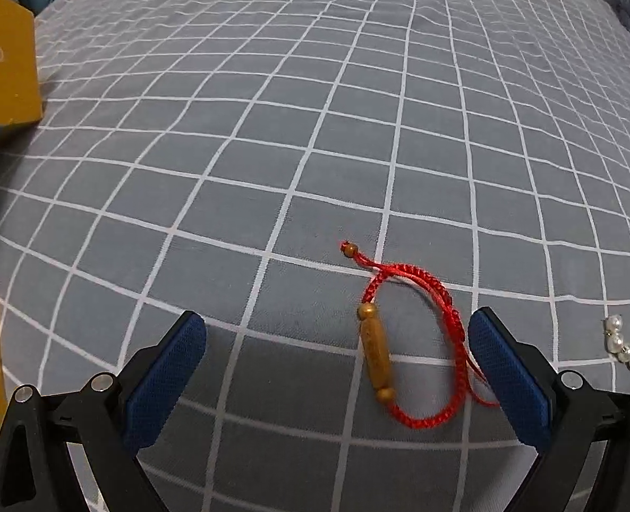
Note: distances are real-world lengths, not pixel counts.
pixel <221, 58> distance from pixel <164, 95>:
6.5 cm
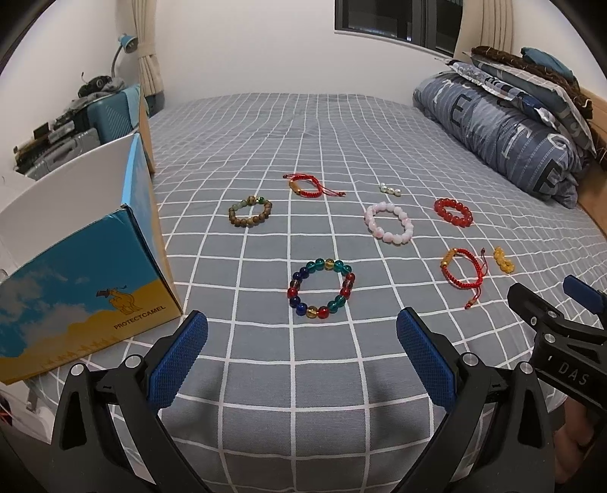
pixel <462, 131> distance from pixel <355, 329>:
96.9 cm
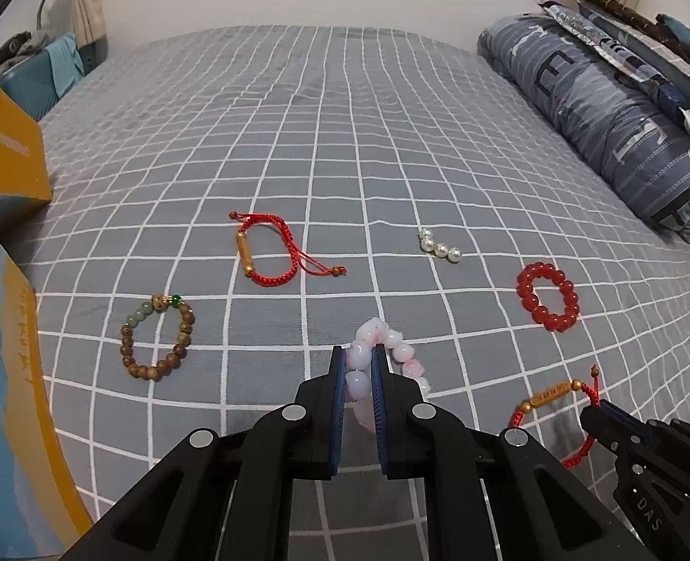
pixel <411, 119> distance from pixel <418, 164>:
16.6 cm
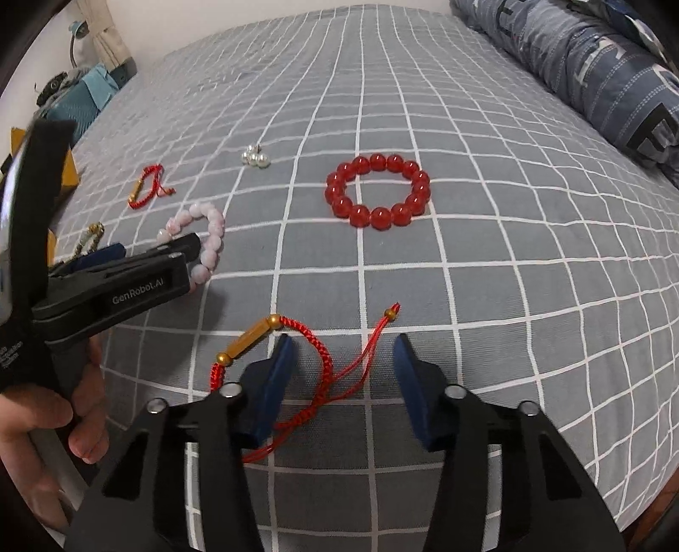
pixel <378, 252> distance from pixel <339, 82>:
31.2 cm
